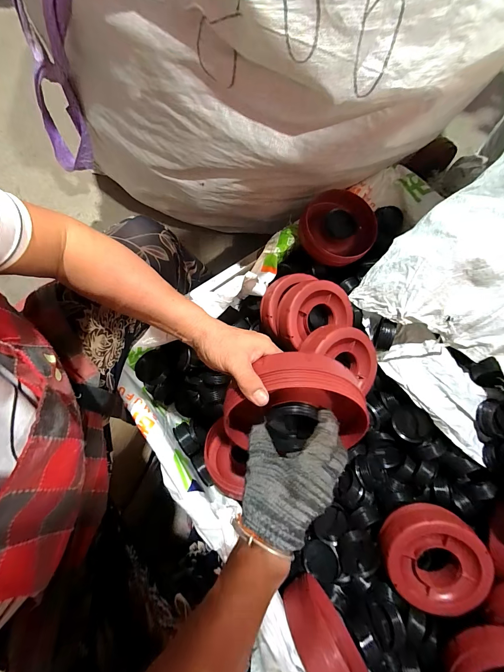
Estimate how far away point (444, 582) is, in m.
0.464
